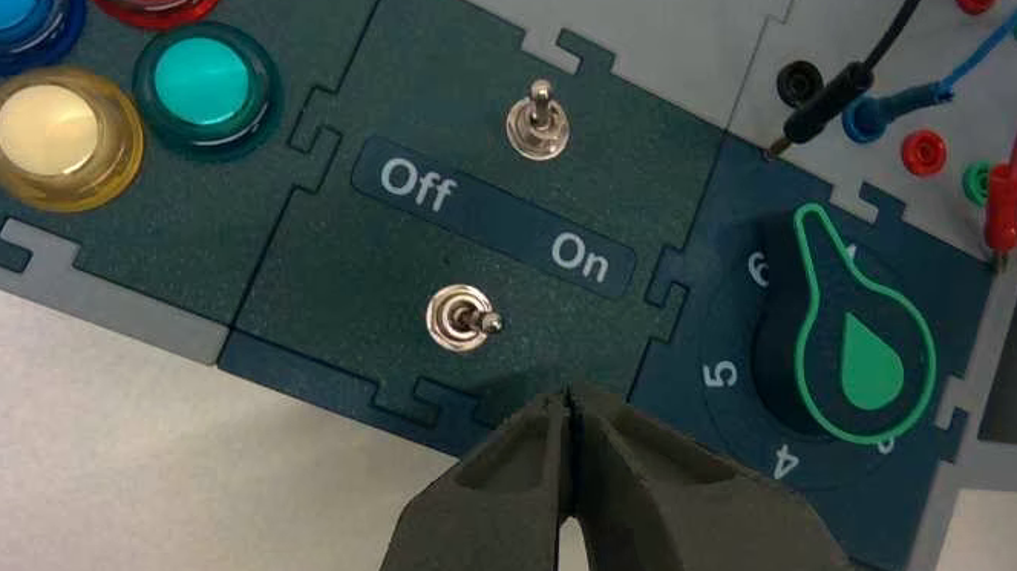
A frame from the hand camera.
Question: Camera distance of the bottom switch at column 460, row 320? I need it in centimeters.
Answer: 16.8 cm

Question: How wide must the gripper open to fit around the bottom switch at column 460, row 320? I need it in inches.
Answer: 0.7 in

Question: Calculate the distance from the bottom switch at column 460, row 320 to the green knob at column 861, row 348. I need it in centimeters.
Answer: 10.3 cm

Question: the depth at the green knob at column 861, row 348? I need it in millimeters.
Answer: 171 mm

